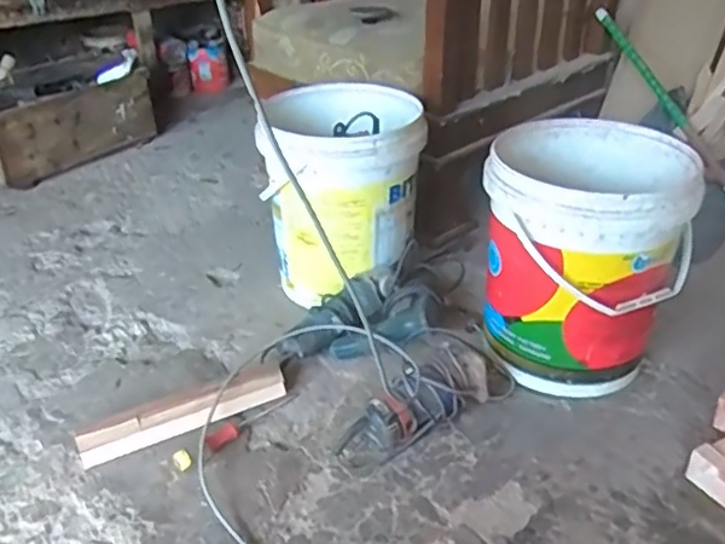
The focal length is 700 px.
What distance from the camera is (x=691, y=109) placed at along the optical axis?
1566mm

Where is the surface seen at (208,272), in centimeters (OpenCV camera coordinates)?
(-33.2, 0.1, 150.5)

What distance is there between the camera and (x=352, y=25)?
5.228ft

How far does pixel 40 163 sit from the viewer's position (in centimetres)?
182.1

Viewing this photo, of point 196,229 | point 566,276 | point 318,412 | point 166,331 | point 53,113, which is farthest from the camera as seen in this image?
point 53,113

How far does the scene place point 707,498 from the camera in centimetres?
96.6

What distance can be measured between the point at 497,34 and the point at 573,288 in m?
0.744

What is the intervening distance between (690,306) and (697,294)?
0.045 metres

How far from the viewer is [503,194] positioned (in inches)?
41.24

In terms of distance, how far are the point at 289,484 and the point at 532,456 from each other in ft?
1.175

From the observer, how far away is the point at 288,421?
1124 millimetres

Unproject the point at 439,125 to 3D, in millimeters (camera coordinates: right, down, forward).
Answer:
(155, -297, 1425)

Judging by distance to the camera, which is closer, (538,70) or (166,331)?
(166,331)

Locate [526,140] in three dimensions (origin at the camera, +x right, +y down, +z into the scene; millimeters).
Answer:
(275, -220, 1189)

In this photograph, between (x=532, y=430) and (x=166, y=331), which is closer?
(x=532, y=430)

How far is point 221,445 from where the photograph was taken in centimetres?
105.7

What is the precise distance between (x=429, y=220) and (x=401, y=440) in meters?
0.644

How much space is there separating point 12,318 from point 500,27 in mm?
1182

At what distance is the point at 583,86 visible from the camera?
1.733 meters

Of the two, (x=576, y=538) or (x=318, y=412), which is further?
(x=318, y=412)

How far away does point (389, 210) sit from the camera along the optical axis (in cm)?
127.7

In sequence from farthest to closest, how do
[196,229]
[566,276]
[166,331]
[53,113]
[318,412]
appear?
[53,113]
[196,229]
[166,331]
[318,412]
[566,276]

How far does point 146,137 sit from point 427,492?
4.949 ft
